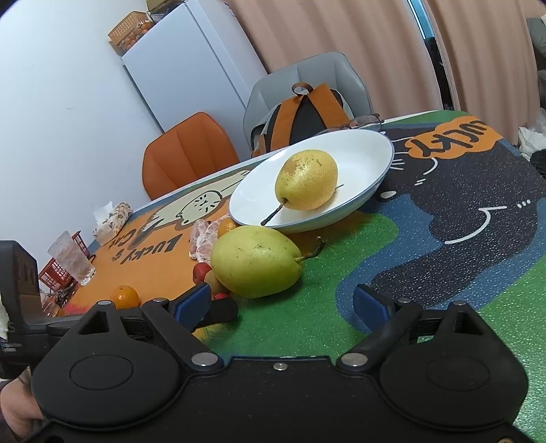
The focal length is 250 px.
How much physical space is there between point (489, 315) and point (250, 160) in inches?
20.81

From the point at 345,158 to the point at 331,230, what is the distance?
12.5 cm

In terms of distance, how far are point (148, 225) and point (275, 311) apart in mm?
469

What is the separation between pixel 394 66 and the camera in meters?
1.135

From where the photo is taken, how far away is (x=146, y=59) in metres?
0.943

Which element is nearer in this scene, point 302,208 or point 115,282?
point 302,208

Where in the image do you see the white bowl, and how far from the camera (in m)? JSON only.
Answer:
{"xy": [369, 153], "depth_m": 0.290}

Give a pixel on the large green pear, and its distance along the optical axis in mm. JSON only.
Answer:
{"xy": [256, 261], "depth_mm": 187}

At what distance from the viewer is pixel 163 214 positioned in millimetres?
547

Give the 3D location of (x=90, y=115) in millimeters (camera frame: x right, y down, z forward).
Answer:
(-863, -503, 832)

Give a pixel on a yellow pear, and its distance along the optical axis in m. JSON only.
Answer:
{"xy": [307, 178], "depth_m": 0.244}

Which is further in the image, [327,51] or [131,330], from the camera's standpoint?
[327,51]

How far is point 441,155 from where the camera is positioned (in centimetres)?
26.2

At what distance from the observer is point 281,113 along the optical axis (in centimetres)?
75.8

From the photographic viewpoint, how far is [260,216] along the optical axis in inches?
11.80

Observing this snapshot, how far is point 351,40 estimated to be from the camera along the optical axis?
111.0 centimetres

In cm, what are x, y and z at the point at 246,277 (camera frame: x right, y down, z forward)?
(-2.6, 3.9, 19.0)

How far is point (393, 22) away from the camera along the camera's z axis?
37.94 inches

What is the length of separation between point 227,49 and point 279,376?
1216mm

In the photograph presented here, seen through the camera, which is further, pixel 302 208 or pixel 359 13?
pixel 359 13
